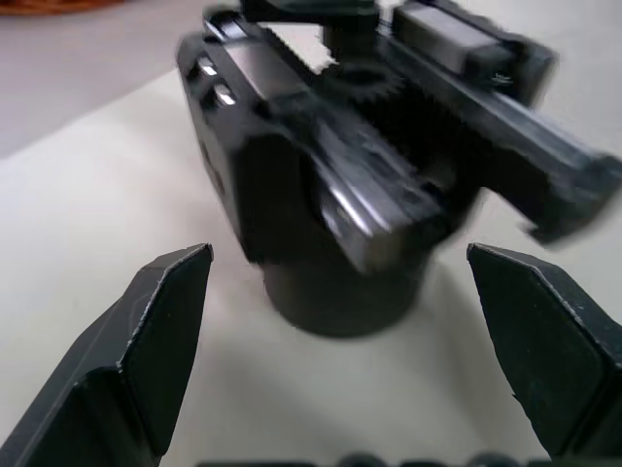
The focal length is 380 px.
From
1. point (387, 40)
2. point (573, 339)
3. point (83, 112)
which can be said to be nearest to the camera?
point (573, 339)

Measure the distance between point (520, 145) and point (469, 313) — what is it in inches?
2.32

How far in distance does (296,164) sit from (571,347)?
5.4 centimetres

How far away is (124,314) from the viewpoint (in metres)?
0.065

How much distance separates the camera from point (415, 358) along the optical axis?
0.330 ft

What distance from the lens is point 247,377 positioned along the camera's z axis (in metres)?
0.097

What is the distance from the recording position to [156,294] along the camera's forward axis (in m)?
0.069

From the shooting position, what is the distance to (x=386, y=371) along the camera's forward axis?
9.9 cm

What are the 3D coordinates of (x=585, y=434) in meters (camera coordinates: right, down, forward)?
(0.044, 0.032, 0.062)

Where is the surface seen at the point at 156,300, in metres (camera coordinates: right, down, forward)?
(-0.027, 0.011, 0.068)

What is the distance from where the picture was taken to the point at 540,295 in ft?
0.231

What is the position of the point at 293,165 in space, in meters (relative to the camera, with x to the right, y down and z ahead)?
(-0.003, -0.012, 0.064)

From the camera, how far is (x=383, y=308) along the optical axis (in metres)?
0.102

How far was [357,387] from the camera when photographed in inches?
3.78

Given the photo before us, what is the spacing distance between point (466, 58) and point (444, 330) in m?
0.068

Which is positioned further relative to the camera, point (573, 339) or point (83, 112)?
point (83, 112)

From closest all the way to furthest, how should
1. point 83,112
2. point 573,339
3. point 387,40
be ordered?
point 573,339, point 387,40, point 83,112

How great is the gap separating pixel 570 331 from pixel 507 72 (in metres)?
0.047

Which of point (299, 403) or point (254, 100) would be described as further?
point (299, 403)

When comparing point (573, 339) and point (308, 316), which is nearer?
point (573, 339)

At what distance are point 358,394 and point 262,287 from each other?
41mm

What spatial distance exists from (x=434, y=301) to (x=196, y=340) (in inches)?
2.60

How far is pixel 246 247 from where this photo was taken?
86 millimetres
